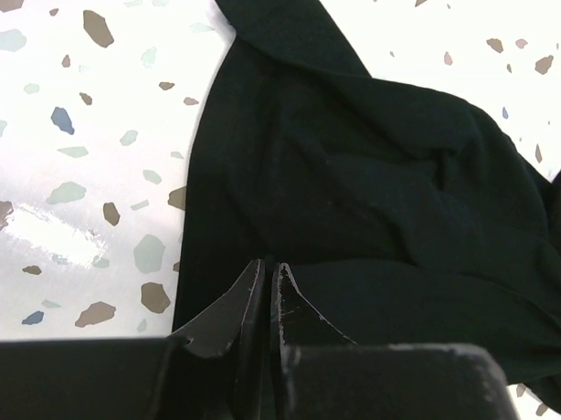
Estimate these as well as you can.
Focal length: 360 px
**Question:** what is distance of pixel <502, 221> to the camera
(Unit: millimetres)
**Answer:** Approx. 285 mm.

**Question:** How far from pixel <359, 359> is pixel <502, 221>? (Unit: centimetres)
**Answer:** Approx. 30.8 cm.

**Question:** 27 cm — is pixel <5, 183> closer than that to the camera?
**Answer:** Yes.

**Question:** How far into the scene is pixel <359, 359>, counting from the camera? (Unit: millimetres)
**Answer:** Approx. 32 mm.

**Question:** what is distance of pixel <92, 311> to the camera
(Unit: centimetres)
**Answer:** Approx. 21.2 cm.

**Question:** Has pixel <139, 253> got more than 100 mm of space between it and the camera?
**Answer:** Yes.

